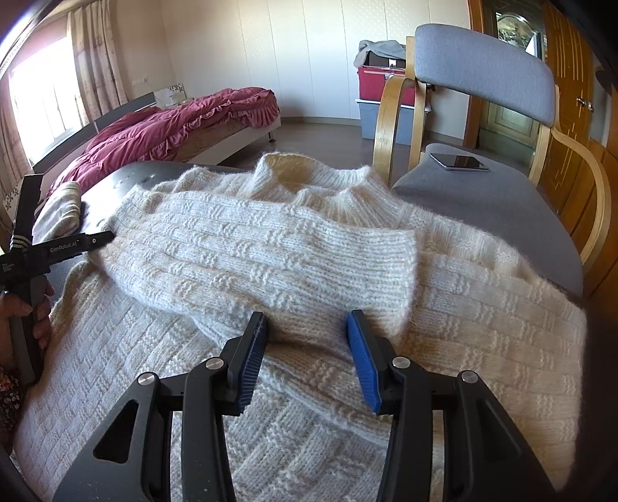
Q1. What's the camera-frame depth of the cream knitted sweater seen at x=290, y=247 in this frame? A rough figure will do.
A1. Close to 14 cm.

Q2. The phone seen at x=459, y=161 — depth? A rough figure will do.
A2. The camera is 45 cm from the phone seen at x=459, y=161.

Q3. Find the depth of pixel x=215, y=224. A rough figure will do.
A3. I'd say 17 cm.

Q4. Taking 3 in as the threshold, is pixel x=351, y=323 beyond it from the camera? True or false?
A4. True

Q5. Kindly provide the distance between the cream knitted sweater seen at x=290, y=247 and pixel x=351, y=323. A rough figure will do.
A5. Close to 6 cm.

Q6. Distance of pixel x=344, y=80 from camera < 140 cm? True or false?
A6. False

